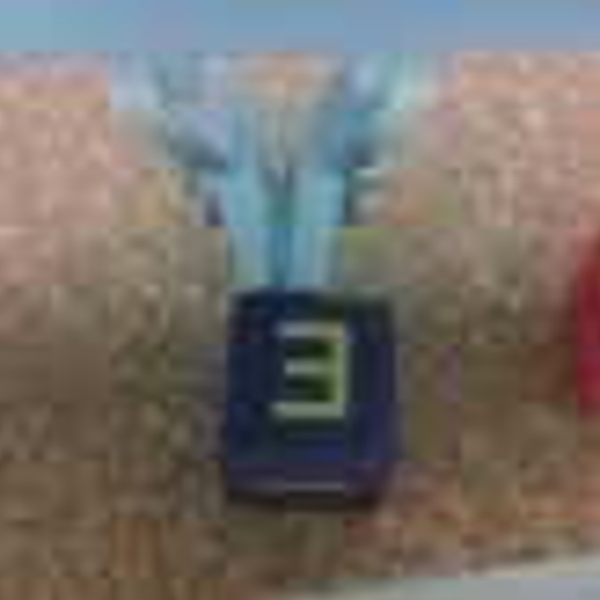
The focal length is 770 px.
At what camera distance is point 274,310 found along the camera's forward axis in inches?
6.42

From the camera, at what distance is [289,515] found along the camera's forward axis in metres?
0.176

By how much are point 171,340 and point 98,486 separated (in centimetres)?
4.0

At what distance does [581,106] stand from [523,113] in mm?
19

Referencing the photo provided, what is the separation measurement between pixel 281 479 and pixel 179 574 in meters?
0.035

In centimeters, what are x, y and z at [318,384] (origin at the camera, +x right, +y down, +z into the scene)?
(0.4, 1.7, 15.5)

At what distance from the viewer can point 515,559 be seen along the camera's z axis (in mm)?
172

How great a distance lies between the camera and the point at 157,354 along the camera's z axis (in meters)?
0.196

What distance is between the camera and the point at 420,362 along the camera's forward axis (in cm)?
19.6

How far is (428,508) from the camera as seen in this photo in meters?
0.177

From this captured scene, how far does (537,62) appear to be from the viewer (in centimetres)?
25.3

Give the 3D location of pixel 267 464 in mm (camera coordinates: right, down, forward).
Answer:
(-6, 32, 151)

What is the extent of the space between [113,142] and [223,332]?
2.95 inches

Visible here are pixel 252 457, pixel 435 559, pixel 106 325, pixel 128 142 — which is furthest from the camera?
pixel 128 142

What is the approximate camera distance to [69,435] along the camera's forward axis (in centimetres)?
18.6

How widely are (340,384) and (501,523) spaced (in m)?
0.055

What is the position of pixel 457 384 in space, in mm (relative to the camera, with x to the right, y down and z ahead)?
(39, 21, 193)

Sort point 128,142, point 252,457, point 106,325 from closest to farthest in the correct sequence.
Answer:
point 252,457 → point 106,325 → point 128,142

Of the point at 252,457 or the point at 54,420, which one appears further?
the point at 54,420

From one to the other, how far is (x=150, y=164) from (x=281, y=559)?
4.75 inches

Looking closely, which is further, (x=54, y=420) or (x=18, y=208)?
(x=18, y=208)

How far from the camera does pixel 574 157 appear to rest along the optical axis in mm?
232
